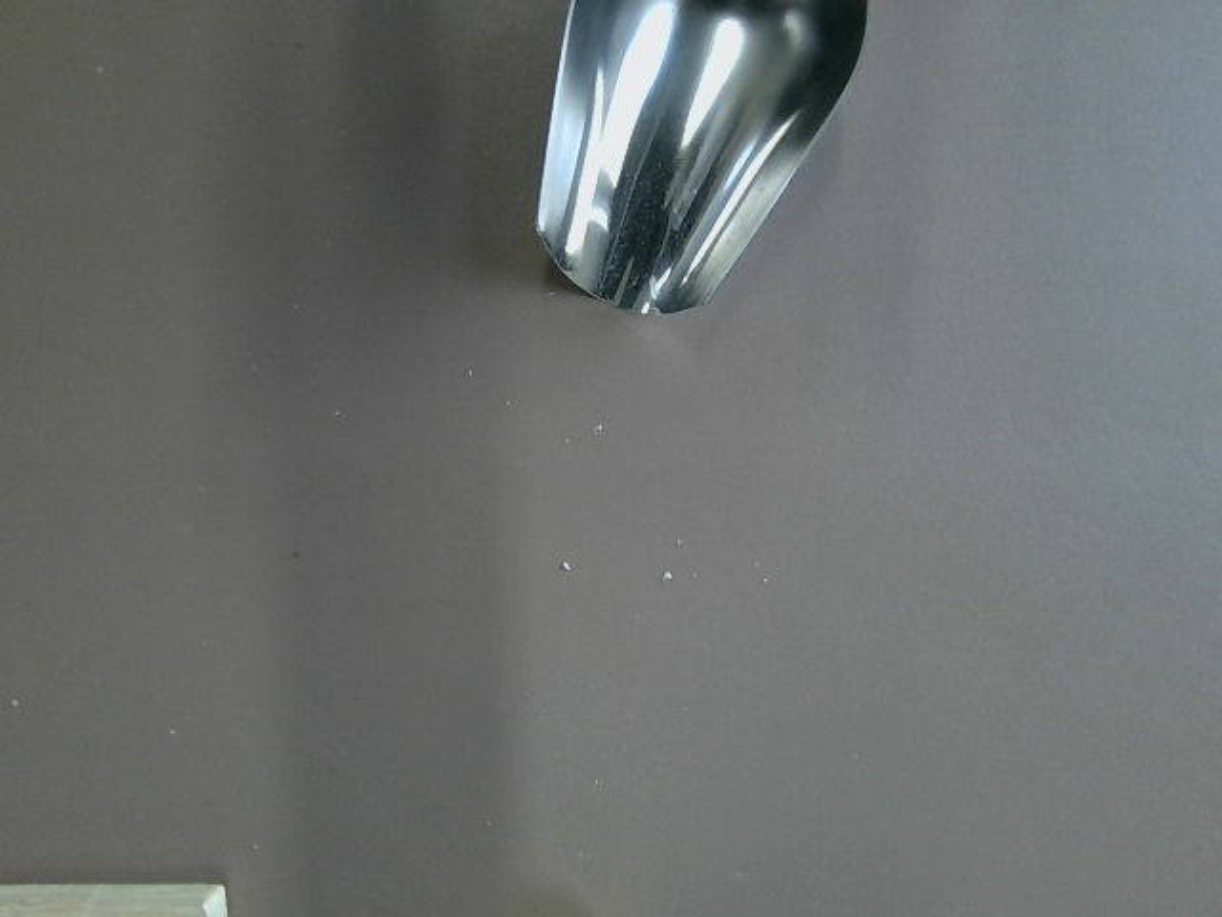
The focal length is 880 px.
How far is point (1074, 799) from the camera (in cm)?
34.4
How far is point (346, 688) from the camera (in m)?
0.349
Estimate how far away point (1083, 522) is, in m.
0.337
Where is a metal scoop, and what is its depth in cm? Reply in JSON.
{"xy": [697, 144], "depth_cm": 30.9}
